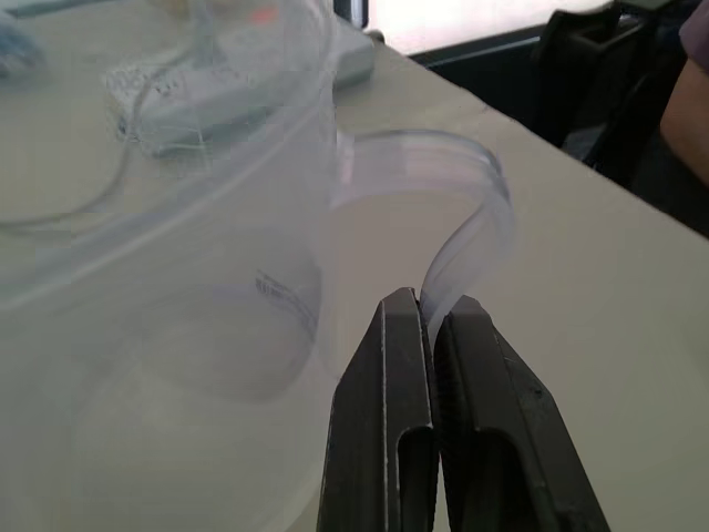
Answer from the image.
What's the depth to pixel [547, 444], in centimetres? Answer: 5.8 cm.
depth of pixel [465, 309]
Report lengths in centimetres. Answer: 7.6 cm.
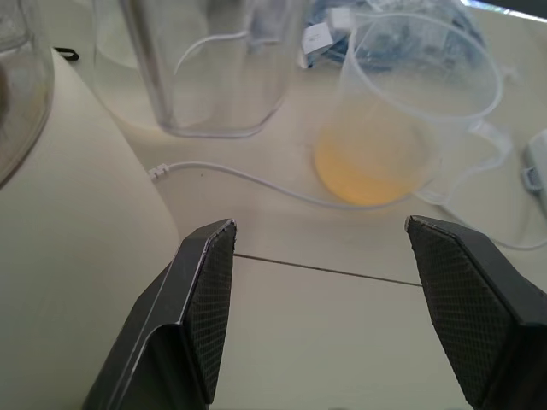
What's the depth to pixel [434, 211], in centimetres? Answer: 28.3 cm.
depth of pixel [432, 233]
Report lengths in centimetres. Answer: 8.6 cm.
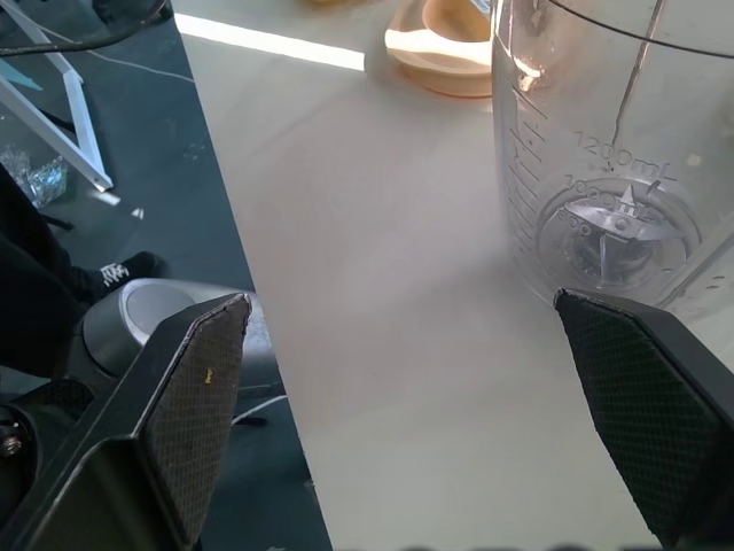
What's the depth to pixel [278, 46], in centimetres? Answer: 39.0 cm.
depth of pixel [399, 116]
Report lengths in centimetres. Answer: 31.7 cm.
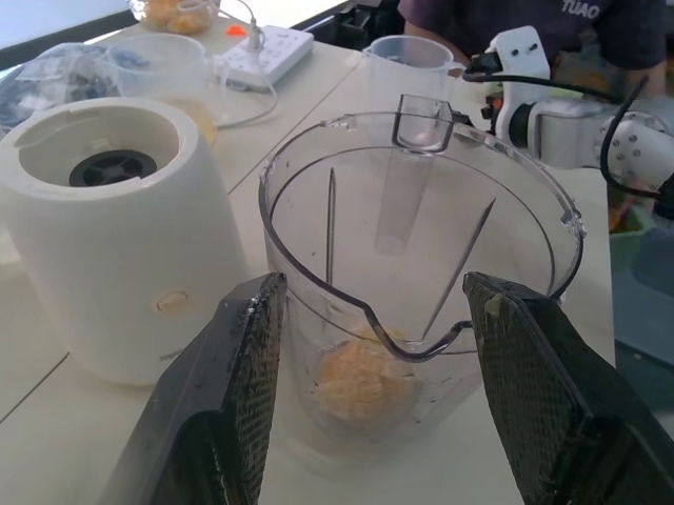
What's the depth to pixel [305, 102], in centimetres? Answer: 57.3 cm.
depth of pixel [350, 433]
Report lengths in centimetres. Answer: 26.6 cm.
